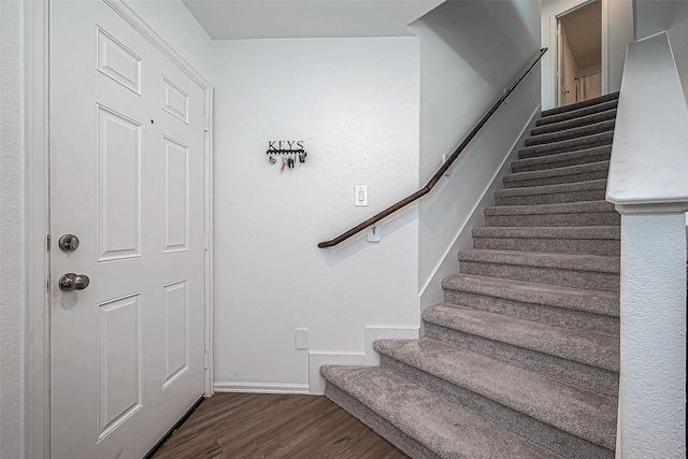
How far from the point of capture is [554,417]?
1.11m

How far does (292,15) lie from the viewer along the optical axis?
1.70 metres

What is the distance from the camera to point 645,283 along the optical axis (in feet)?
2.02

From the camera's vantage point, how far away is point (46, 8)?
0.95 metres

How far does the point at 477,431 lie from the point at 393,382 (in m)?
0.50

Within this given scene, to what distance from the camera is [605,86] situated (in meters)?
4.34

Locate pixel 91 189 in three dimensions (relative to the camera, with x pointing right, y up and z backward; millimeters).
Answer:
(-907, 143, -1110)

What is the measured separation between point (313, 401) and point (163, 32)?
6.87ft

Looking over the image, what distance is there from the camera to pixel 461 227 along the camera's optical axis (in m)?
2.34

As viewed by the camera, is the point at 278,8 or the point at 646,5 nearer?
the point at 278,8

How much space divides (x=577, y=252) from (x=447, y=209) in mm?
810

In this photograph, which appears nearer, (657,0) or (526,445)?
(526,445)

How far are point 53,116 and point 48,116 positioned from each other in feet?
0.05

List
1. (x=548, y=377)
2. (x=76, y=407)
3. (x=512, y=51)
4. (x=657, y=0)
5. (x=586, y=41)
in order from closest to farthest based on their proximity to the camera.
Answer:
(x=76, y=407) < (x=548, y=377) < (x=657, y=0) < (x=512, y=51) < (x=586, y=41)

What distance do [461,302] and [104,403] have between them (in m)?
1.85

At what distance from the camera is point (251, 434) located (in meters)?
1.52

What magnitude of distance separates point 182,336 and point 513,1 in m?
4.23

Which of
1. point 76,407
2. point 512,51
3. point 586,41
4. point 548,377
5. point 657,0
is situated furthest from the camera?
point 586,41

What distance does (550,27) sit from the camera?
16.0 feet

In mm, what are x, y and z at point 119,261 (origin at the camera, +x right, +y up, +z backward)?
(-899, -129, -1237)

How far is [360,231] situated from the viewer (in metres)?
1.92

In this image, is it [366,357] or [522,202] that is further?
[522,202]

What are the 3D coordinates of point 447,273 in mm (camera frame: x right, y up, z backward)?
(724, -308, -2152)
